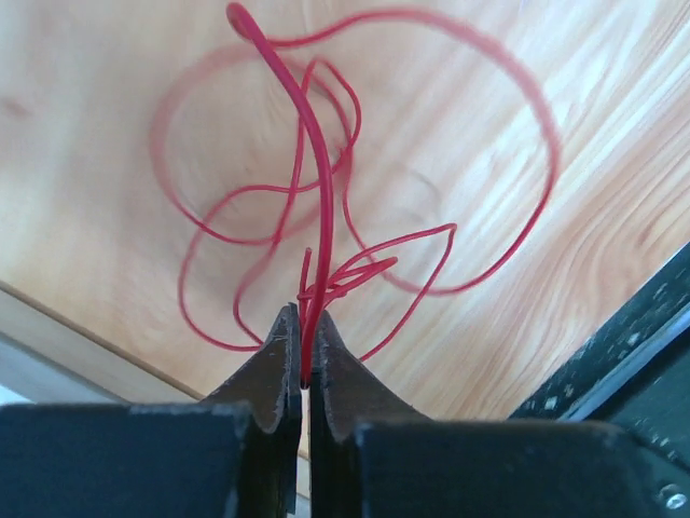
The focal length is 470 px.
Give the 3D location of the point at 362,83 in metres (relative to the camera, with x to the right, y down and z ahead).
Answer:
(0.006, -0.065, 0.175)

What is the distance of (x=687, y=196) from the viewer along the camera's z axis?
7.73 inches

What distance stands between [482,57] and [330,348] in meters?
0.127

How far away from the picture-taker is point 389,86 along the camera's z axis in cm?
17.6

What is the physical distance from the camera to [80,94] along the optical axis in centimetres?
17.2

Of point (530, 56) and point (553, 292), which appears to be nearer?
point (530, 56)

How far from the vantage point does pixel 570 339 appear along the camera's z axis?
0.720 ft

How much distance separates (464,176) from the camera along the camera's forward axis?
0.190m

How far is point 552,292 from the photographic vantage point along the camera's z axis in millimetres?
210

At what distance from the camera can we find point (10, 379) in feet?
0.615

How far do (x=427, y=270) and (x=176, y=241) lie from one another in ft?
0.357

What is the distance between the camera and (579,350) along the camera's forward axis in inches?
9.45

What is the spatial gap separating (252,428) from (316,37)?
163mm

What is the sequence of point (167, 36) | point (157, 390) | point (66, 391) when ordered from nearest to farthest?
point (167, 36), point (66, 391), point (157, 390)

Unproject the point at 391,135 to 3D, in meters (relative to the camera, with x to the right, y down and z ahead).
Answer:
(0.018, -0.048, 0.183)

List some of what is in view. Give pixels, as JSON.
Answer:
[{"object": "red cable", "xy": [322, 216]}]

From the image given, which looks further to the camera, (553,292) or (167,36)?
(553,292)

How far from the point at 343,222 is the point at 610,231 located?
11.1 cm
